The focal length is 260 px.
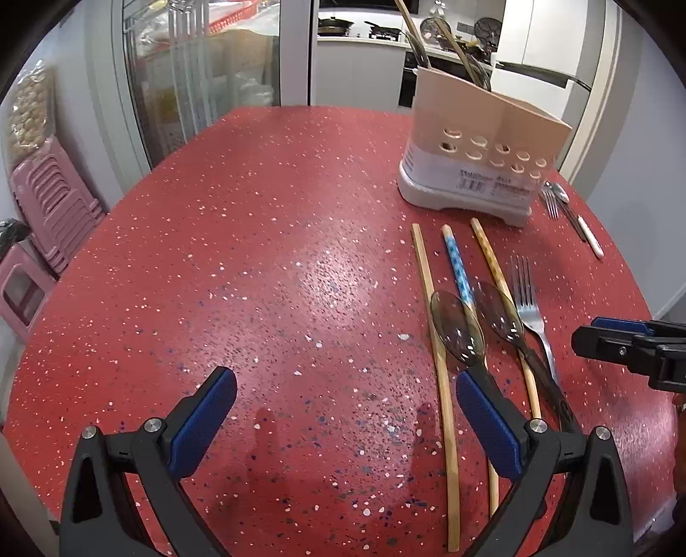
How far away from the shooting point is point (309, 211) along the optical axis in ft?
0.743

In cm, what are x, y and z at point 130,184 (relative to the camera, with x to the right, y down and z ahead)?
(-86.0, -43.4, 72.5)

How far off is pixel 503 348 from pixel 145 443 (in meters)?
0.195

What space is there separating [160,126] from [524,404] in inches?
43.62

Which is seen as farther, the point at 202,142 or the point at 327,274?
the point at 202,142

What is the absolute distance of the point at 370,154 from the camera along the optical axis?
311 mm

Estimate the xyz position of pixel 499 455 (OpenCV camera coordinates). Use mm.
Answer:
(50, 53, 63)

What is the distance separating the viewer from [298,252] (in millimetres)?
195

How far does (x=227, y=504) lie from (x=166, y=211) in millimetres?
269

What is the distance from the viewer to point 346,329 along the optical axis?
0.520 feet

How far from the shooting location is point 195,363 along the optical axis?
13.7 centimetres

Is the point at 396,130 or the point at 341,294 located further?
the point at 396,130

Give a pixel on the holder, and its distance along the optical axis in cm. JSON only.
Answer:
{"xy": [480, 145], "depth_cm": 17.8}

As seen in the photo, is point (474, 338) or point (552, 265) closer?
point (474, 338)

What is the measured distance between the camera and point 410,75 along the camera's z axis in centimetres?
131.3

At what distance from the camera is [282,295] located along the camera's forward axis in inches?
6.72

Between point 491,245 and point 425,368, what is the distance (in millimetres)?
144

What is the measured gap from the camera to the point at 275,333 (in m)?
0.154
